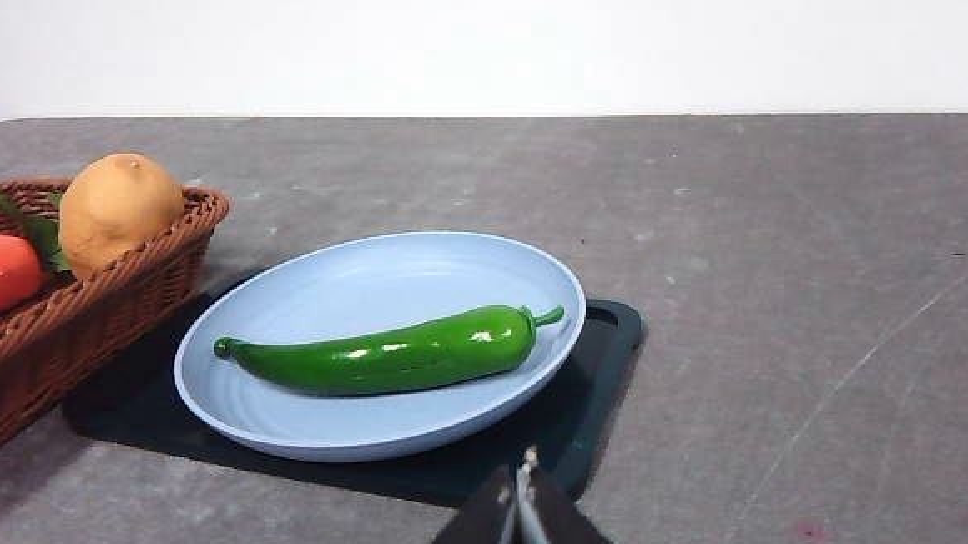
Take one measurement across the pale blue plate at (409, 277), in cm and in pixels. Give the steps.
Actual size ≈ 18.8 cm
Edge pixels: (182, 397), (582, 297)
Size in pixels = √((582 - 182)² + (397 - 297)²) = 412 px
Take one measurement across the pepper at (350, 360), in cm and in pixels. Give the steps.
Actual size ≈ 13.7 cm
Edge pixels: (250, 372), (535, 338)
Size in pixels = √((535 - 250)² + (372 - 338)²) = 287 px
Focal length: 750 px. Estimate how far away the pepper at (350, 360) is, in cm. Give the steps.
Distance from the camera = focal length · actual size / size in pixels = 750 · 13.7 / 287 = 35.8 cm
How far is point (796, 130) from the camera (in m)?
0.647
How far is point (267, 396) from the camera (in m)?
0.358
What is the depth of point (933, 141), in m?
0.600
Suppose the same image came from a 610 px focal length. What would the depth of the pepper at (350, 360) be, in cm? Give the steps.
Distance from the camera = focal length · actual size / size in pixels = 610 · 13.7 / 287 = 29.1 cm
